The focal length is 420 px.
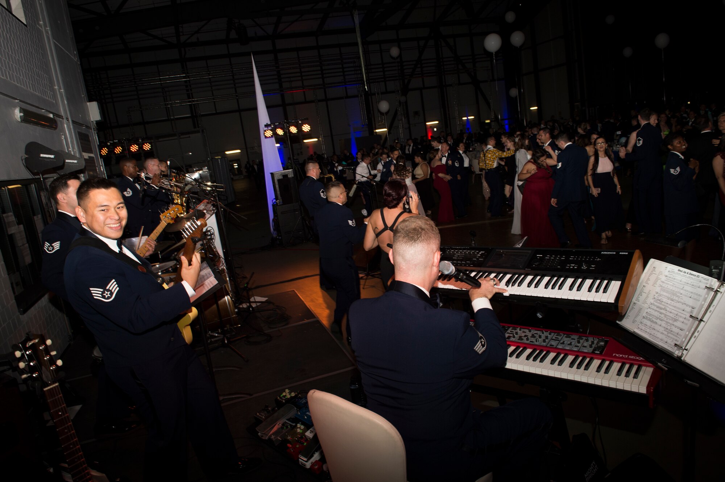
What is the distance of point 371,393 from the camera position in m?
1.82

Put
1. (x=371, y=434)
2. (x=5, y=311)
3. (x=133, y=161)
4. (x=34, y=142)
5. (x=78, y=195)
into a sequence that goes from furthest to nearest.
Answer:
(x=133, y=161), (x=34, y=142), (x=5, y=311), (x=78, y=195), (x=371, y=434)

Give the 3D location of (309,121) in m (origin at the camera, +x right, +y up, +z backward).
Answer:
(-2.82, 6.34, -22.19)

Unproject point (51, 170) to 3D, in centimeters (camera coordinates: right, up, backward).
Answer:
(-371, 84, -497)

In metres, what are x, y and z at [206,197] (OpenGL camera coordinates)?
(-2.07, 0.58, -5.53)

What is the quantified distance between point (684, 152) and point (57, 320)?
865cm

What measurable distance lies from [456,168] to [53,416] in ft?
28.3

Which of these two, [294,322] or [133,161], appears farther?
[133,161]

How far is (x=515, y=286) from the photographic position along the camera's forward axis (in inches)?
106

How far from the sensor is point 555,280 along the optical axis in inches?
103

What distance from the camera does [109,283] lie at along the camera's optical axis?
6.61 feet

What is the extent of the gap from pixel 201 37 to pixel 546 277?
74.3 feet

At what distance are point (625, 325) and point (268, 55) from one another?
22962mm

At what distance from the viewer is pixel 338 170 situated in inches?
621

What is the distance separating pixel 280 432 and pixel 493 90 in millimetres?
25802

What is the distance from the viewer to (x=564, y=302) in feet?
7.99

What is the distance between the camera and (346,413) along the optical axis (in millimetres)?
1622

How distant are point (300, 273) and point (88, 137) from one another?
4.69m

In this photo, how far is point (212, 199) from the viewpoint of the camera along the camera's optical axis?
5059 mm

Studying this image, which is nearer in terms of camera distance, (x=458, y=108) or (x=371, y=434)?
(x=371, y=434)

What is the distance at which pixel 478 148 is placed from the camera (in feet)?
52.3

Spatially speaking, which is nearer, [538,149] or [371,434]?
[371,434]

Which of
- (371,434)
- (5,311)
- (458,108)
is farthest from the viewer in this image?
(458,108)
